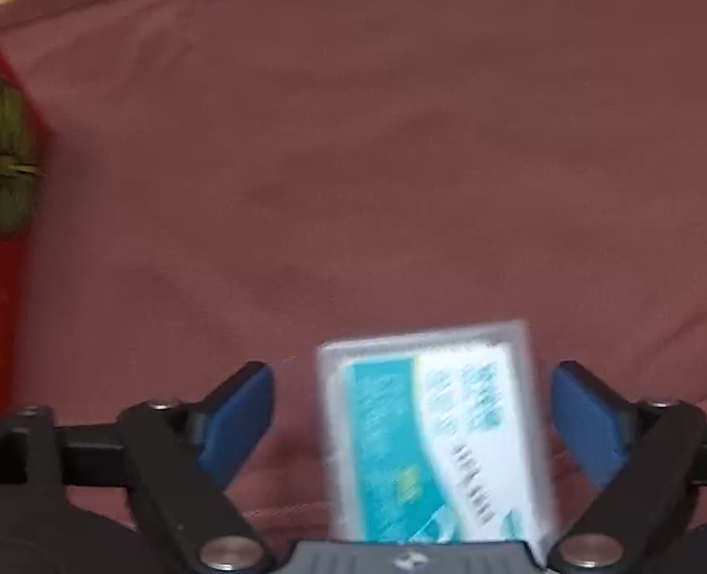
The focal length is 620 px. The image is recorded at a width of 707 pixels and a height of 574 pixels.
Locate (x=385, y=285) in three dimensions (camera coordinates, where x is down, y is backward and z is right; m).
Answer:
(0.000, -0.199, 0.010)

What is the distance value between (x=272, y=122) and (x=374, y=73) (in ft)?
0.148

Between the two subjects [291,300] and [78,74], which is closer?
[291,300]

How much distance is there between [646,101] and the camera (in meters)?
0.221

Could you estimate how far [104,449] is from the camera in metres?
0.095

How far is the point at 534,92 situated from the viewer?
0.741 feet

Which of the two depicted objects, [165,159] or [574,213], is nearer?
[574,213]

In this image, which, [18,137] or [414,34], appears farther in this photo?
[414,34]

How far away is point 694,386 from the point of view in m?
0.174

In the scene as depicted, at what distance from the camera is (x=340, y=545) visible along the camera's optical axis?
0.212 ft

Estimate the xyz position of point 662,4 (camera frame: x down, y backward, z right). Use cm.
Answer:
(-13.2, -24.3, 14.6)

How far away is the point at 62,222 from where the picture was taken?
0.218 meters

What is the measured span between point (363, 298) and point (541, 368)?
0.061 metres

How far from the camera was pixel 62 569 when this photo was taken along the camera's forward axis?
0.057m

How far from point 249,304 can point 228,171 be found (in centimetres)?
5.3

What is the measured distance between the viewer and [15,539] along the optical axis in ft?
0.198

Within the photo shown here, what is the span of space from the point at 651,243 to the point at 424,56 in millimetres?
117

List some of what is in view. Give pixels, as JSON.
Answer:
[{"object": "floss-pick box", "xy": [435, 433]}]
